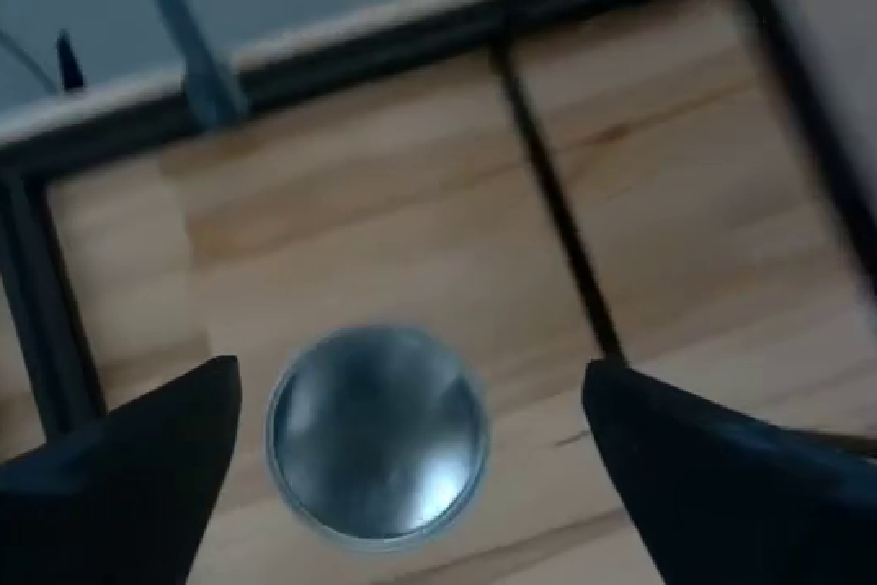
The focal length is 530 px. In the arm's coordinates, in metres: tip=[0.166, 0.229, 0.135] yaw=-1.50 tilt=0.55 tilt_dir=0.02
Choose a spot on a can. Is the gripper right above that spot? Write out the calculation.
Can: pixel (374, 425)
Going straight down, the gripper lands at: (402, 392)
Error right in the picture ≈ -0.008 m
Error up in the picture ≈ -0.009 m
Picture right, in the arm's axes = (cos(yaw), sin(yaw)) = (cos(-1.50), sin(-1.50)) = (0.071, -0.997)
Picture up, in the arm's axes = (-sin(yaw), cos(yaw)) = (0.997, 0.071)
Move = error right × picture right + error up × picture up = -0.008 × (0.071, -0.997) + (-0.009) × (0.997, 0.071) = (-0.010, 0.007) m
Target = tip + move = (0.166, 0.229) + (-0.010, 0.007) = (0.156, 0.236) m
Distance to move = √((-0.010)² + 0.007²) = 0.012 m
Lined up (within 0.02 m)? 0.012 < 0.02, so yes
